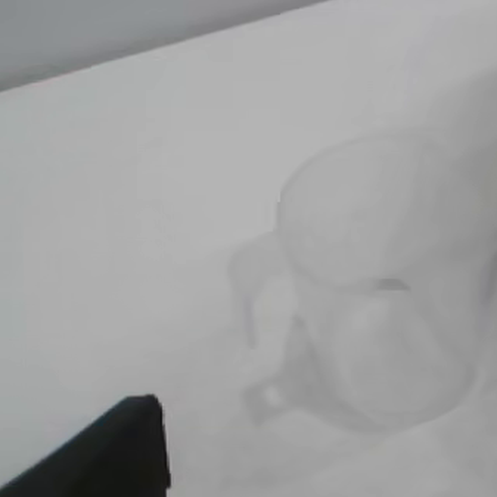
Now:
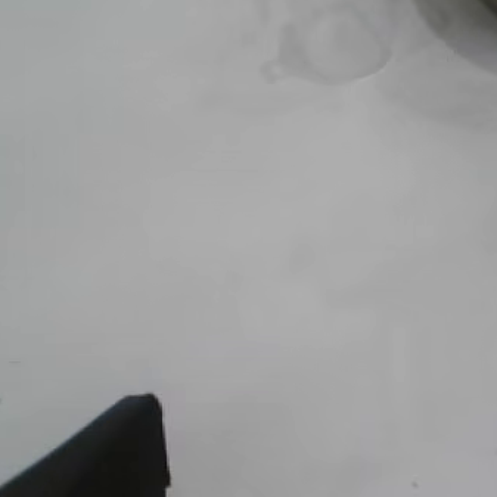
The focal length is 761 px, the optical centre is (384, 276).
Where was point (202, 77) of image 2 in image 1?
hidden
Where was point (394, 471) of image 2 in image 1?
out of view
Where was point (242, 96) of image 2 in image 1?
[210, 447]
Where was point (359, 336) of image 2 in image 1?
out of view
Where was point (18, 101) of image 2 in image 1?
out of view
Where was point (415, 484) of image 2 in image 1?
out of view
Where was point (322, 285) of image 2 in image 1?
out of view
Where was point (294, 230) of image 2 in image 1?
out of view
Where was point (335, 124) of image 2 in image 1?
out of view
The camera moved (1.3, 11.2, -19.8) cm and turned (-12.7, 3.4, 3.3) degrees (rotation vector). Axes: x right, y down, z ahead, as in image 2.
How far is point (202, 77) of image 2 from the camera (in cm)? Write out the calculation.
Same point in image 1: hidden, so can't triangulate
Depth by eye ≈ 46.5 cm
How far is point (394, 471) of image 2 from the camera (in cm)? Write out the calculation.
Same point in image 1: out of view, so can't triangulate
Depth by eye ≈ 34.0 cm
